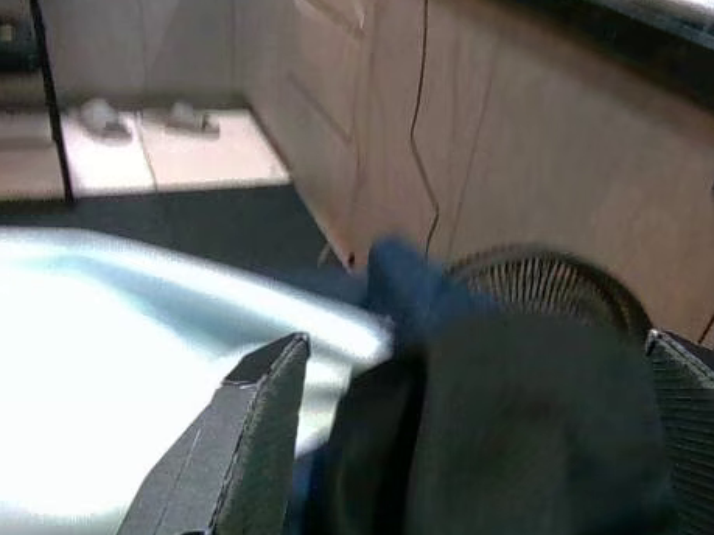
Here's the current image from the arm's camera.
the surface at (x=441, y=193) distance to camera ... 1.075 m
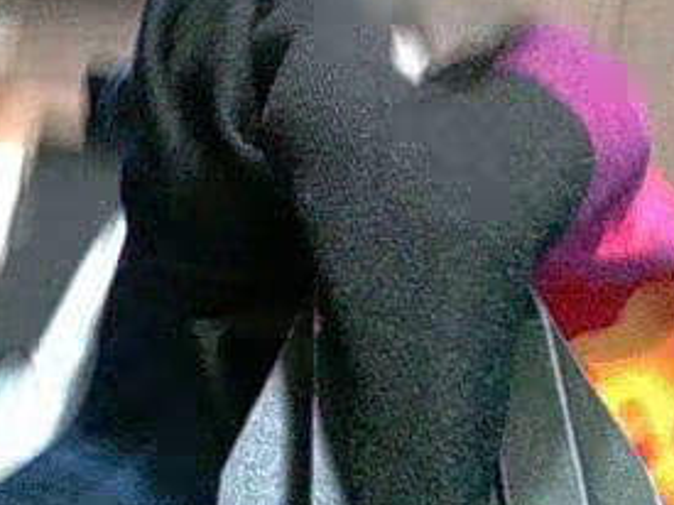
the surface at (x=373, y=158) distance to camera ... 0.082 m
